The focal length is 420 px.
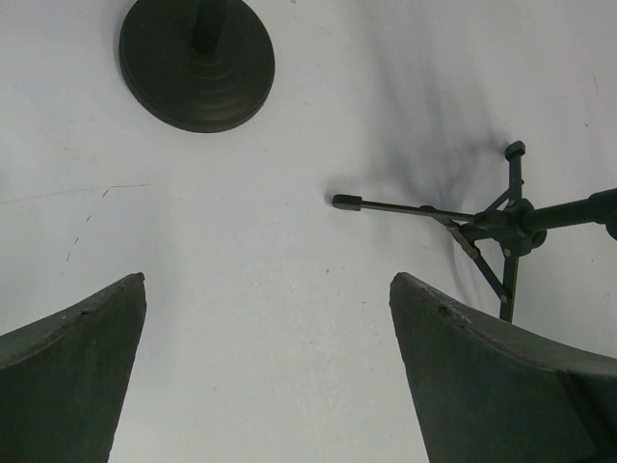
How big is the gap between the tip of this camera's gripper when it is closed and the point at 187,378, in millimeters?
148

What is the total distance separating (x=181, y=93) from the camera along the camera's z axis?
0.272m

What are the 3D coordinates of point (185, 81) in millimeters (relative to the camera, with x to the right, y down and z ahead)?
(-83, -101, 273)

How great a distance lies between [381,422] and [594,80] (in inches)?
16.42

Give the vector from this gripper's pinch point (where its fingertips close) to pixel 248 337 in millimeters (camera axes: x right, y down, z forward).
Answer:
(-26, 52, 131)

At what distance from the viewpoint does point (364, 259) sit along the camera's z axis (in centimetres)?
32.3

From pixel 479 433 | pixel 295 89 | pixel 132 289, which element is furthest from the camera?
pixel 295 89

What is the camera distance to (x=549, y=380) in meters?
0.068

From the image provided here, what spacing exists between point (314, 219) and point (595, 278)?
0.292 meters

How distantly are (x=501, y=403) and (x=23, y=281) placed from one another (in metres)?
0.255

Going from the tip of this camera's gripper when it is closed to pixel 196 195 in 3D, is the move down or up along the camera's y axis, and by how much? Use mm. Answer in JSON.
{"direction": "up", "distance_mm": 44}

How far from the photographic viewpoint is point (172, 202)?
272mm

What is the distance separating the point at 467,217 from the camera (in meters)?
0.311

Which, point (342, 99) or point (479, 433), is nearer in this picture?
point (479, 433)

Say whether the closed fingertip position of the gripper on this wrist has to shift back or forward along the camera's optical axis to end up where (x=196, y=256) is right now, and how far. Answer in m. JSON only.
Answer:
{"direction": "forward", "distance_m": 0.125}

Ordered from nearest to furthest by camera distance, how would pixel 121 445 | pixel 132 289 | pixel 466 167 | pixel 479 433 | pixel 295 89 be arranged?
pixel 479 433 → pixel 132 289 → pixel 121 445 → pixel 295 89 → pixel 466 167

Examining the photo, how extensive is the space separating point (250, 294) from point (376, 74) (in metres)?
0.212

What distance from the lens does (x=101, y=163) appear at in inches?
10.17

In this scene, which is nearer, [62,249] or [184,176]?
[62,249]

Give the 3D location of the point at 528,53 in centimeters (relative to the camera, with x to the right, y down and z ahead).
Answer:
(21.8, -17.7, 43.0)

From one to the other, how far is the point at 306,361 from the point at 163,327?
10.1 cm

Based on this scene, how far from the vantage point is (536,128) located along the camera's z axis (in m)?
0.418

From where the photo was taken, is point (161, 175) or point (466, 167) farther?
point (466, 167)

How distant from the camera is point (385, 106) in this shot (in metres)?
0.352

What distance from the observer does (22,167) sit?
0.786ft

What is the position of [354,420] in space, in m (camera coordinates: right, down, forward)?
(0.032, 0.135, 0.300)

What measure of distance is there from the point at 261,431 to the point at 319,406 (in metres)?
0.044
